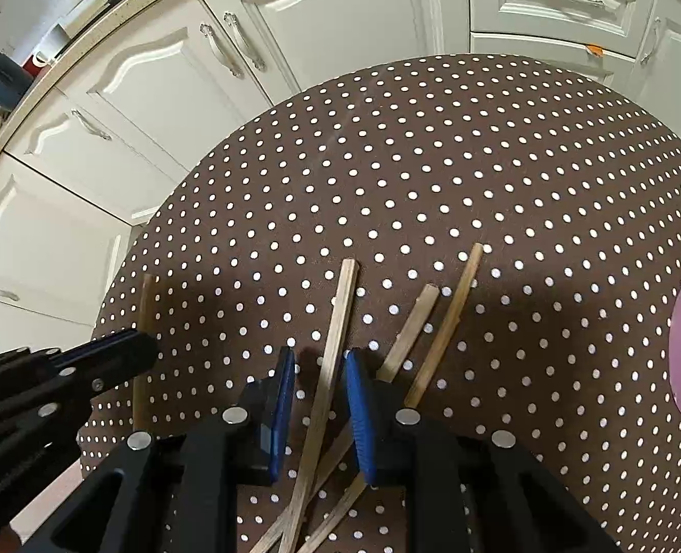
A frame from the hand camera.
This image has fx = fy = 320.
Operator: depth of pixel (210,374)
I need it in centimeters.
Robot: roughly 14.1 centimeters
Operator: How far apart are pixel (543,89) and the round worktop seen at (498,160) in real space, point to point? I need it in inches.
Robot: roughly 3.0 inches
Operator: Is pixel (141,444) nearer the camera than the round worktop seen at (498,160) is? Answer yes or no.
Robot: yes
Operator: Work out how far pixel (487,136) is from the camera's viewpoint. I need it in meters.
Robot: roughly 0.140 meters
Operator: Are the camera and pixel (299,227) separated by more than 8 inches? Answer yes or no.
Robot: no
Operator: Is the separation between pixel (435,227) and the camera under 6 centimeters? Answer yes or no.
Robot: no
